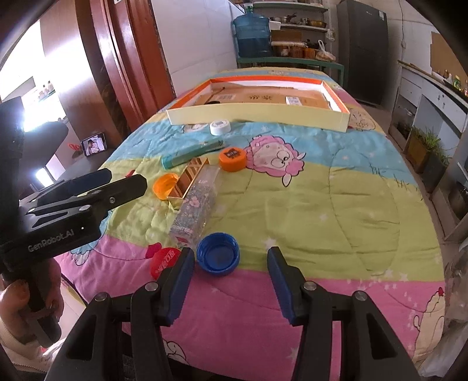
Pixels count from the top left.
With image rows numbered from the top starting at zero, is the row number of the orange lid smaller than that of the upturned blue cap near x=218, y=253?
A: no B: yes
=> B: yes
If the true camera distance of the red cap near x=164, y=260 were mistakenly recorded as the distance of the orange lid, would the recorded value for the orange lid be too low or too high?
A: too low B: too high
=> A: too low
